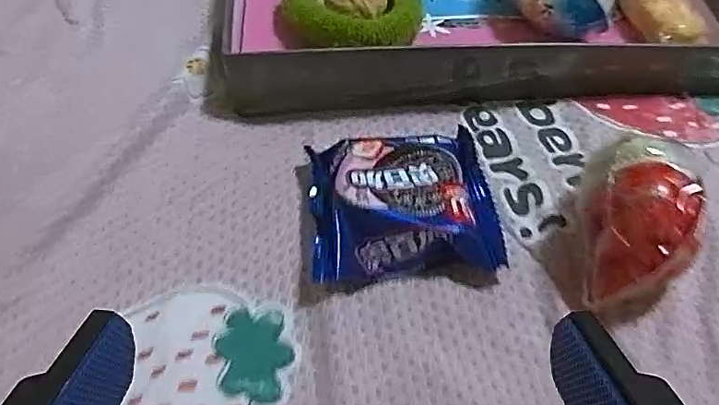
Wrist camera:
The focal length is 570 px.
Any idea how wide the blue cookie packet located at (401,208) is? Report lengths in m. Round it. 0.07 m
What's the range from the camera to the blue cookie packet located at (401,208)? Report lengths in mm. 202 mm
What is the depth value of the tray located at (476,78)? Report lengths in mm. 271 mm
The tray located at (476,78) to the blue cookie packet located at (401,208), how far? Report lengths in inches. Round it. 4 in
